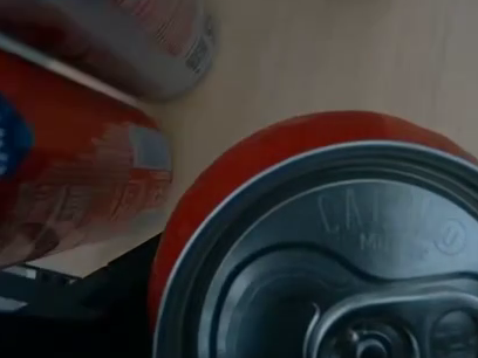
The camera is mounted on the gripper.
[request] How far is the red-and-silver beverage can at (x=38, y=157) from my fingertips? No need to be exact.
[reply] 7 cm
